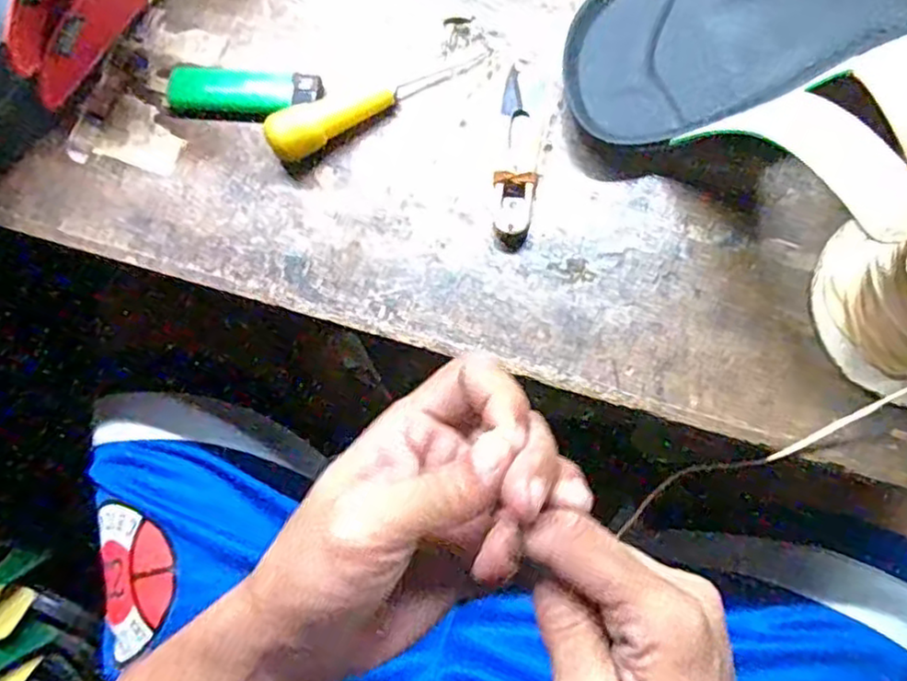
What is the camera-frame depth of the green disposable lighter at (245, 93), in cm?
37.2
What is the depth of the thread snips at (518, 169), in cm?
36.6
